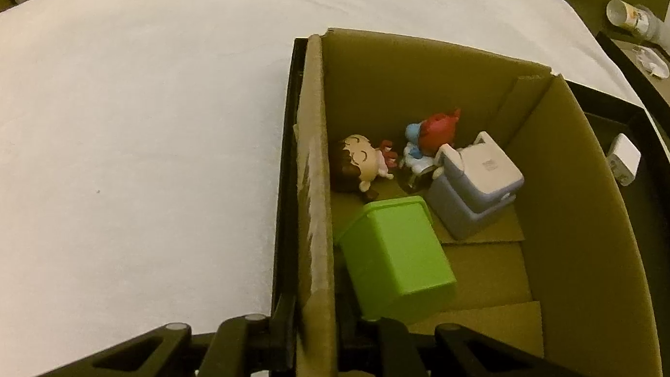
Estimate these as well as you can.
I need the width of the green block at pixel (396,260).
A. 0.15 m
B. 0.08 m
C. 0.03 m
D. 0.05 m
D.
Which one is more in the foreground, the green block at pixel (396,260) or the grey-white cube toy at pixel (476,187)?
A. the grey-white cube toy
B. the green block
B.
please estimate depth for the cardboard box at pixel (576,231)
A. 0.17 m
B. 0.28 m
A.
